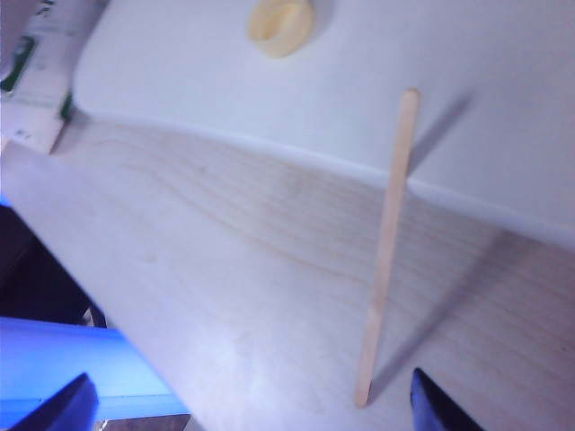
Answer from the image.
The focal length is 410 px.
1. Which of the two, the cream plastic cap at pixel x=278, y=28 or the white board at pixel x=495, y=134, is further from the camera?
The cream plastic cap
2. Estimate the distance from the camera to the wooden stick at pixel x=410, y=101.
About 158 millimetres
